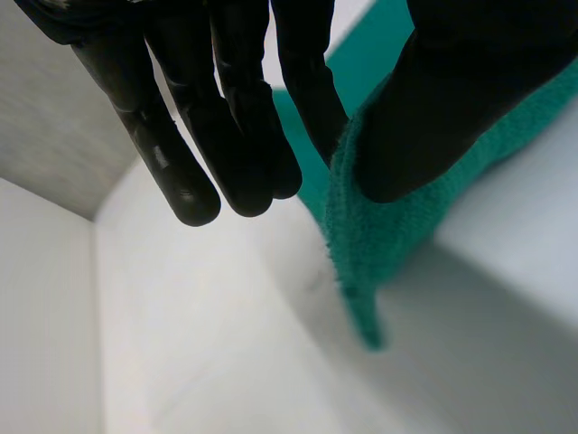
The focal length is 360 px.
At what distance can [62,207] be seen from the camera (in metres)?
0.688

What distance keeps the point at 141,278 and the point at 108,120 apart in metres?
0.336

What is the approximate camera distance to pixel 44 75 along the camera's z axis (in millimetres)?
587

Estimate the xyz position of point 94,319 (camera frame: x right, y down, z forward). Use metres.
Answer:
(-0.301, 0.153, 0.542)

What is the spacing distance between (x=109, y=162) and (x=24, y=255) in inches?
9.35

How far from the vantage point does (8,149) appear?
0.610 meters

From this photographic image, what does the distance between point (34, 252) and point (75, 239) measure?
0.091 m

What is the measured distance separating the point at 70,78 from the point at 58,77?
0.018m

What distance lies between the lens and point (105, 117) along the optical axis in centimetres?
65.3

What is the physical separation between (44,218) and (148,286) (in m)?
0.290

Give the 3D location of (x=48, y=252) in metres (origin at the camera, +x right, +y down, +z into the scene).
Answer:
(-0.390, 0.053, 0.568)

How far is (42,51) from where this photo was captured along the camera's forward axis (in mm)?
572

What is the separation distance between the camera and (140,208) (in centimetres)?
61.6

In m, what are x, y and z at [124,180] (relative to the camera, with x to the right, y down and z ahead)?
(-0.337, -0.081, 0.717)

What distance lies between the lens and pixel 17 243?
536 millimetres

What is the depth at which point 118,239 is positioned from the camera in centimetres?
61.6

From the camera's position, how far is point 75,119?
0.634m

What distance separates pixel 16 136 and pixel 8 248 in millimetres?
215
